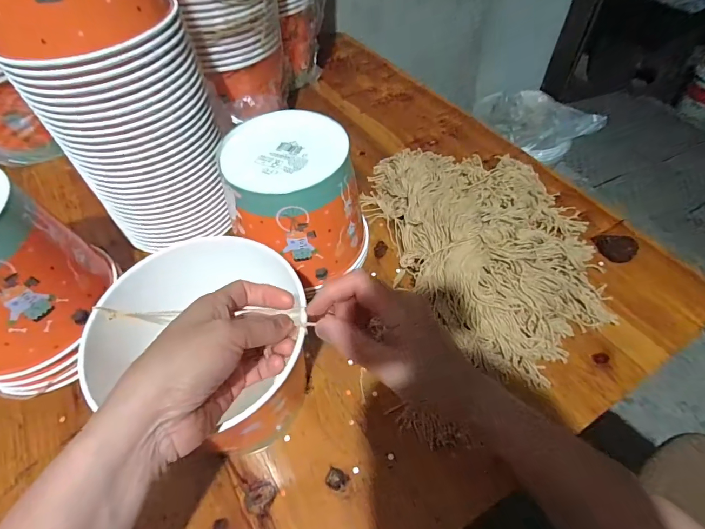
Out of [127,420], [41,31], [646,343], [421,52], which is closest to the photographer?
[127,420]

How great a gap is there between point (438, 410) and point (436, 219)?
0.21m

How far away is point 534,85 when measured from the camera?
4.858ft

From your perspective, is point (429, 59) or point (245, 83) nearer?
point (245, 83)

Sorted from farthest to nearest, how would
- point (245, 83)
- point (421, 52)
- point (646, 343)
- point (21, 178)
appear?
1. point (421, 52)
2. point (21, 178)
3. point (245, 83)
4. point (646, 343)

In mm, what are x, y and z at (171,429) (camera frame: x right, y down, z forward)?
(-93, 85, 202)

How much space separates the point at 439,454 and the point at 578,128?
3.636 feet

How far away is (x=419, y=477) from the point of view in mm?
346

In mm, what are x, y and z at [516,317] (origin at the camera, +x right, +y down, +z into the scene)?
(163, 52, 391)

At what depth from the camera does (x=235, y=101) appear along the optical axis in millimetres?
541

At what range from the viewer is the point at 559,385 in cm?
38.9

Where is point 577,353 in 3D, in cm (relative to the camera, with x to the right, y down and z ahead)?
(23.3, 9.2, 40.7)

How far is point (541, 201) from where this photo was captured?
0.52 m

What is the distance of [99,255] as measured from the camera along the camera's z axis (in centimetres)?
43.8

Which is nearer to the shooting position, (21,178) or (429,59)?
(21,178)

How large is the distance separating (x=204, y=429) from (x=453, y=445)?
0.23m

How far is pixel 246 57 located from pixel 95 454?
1.642ft

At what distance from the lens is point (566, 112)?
1.15 metres

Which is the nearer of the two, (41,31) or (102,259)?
(41,31)

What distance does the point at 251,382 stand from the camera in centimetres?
27.6

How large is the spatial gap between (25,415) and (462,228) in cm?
48.7

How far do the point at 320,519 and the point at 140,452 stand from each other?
0.663 feet

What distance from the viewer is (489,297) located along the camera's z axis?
1.307 feet
